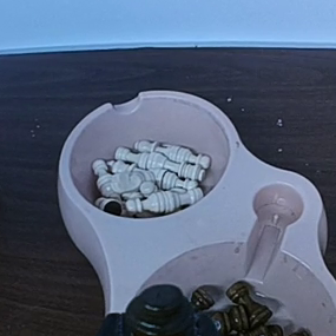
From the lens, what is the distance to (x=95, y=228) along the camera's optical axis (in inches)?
10.10

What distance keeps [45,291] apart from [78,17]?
0.363 metres

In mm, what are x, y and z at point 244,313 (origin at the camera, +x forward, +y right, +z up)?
(237, 48, -91)

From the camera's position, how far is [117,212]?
29.1cm

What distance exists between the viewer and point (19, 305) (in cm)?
27.5

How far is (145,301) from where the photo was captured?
0.077 metres

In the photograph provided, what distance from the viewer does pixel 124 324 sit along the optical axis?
3.41 inches

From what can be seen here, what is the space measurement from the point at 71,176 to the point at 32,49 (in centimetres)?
31.1

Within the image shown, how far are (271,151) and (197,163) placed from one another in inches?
2.88

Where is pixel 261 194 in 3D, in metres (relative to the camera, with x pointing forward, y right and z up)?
(0.264, 0.062, -0.019)

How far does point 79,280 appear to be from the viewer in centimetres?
28.8

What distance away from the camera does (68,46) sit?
520mm

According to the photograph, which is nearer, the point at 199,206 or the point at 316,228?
the point at 316,228

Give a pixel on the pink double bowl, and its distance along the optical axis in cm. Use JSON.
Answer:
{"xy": [123, 252], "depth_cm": 24.3}

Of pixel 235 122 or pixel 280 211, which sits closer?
pixel 280 211

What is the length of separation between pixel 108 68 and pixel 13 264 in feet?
0.846

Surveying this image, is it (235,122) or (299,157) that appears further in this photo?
(235,122)

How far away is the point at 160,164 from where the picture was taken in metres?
0.330
